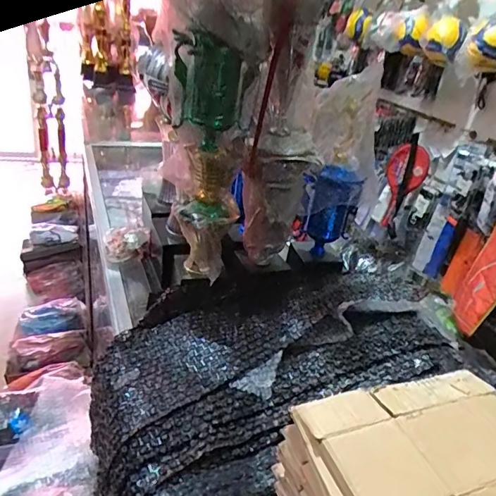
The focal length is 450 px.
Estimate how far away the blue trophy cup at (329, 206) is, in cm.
76.9
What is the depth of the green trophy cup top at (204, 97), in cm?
59.7
